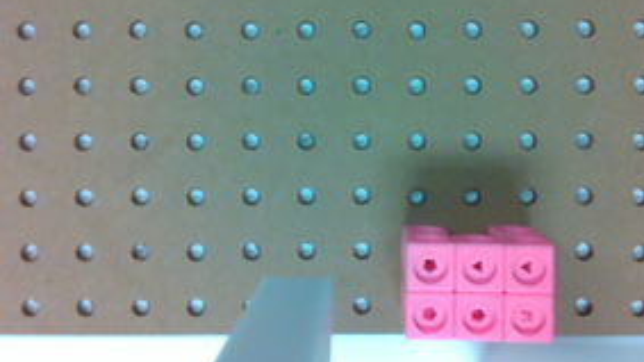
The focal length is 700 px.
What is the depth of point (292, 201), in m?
0.31
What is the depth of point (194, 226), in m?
0.31
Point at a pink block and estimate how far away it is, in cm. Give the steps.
Location: (529, 313)
Edges: (506, 317), (554, 317)
Apparent size = 554 - 506 = 48 px
Real size ~ 1.8 cm
Distance from the camera = focal length * real size / apparent size = 700 * 1.8 / 48 = 26.2 cm
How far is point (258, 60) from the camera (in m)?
0.31
